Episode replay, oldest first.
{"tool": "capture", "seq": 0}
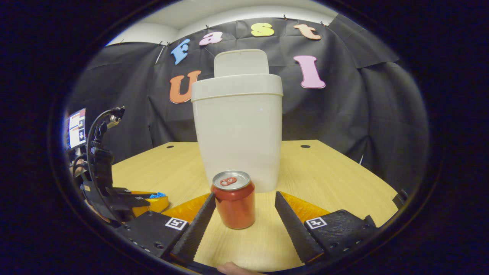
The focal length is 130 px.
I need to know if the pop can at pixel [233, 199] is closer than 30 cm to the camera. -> yes
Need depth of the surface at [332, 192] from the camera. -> The depth is 24.0 cm.
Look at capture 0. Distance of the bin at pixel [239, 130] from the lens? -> It's about 24.9 cm away.
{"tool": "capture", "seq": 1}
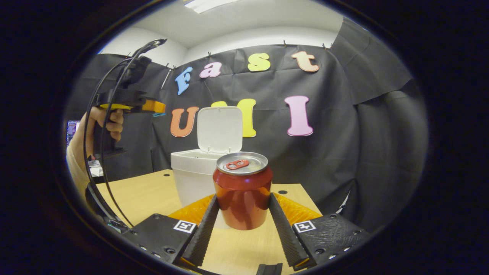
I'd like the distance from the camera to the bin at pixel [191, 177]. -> 30.2 cm, roughly.
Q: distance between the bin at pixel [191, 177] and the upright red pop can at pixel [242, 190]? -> They're about 26.1 cm apart.
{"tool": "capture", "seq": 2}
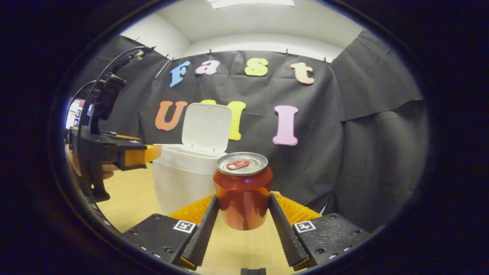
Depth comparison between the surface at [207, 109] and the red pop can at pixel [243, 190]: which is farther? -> I'd go with the surface at [207, 109].
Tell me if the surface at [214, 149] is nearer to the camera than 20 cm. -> no
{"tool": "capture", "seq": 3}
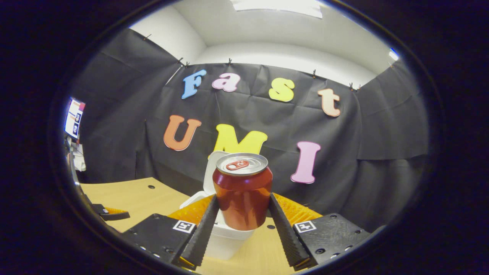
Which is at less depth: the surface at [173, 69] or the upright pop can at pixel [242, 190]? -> The closer one is the upright pop can at pixel [242, 190].
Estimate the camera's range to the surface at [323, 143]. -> Approximately 69.1 cm.
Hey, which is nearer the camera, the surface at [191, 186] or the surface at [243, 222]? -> Should be the surface at [243, 222].
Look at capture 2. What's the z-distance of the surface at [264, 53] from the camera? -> The surface at [264, 53] sits about 84.2 cm away.
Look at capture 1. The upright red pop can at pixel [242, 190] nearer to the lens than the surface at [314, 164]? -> yes
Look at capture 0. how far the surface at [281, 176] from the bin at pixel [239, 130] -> Looks like 23.6 cm.
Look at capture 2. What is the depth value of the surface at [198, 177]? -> I'd say 26.7 cm.
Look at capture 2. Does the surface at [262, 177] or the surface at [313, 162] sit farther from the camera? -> The surface at [313, 162].
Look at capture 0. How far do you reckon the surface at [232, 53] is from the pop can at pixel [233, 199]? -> My estimate is 50.3 cm.
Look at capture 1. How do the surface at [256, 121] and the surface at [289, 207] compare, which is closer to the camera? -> The surface at [289, 207].
